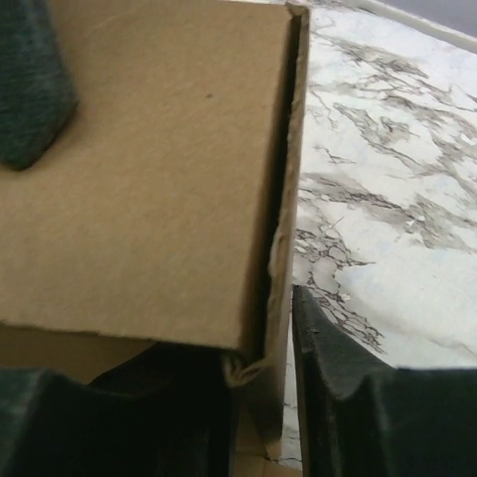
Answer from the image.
<question>Tell me the sideways offset of the box at (99, 253) relative to the end effector. Report lengths in cm.</question>
<answer>left 1.7 cm</answer>
